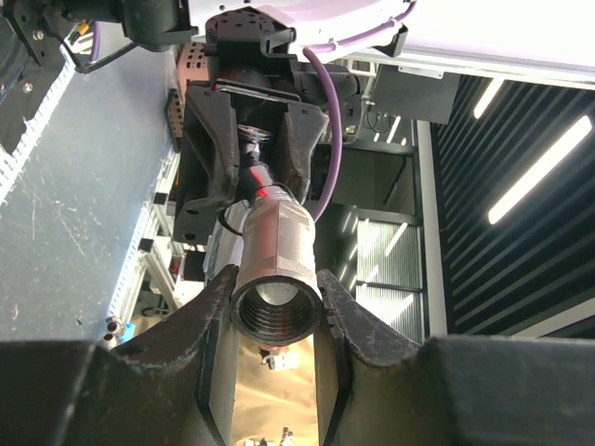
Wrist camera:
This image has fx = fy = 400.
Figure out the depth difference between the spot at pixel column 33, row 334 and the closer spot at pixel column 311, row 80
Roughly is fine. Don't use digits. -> one hundred sixty-two millimetres
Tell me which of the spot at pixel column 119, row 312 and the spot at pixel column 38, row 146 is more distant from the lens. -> the spot at pixel column 119, row 312
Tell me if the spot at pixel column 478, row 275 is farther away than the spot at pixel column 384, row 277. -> no
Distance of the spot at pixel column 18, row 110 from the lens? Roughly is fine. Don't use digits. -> three hundred ninety-six millimetres
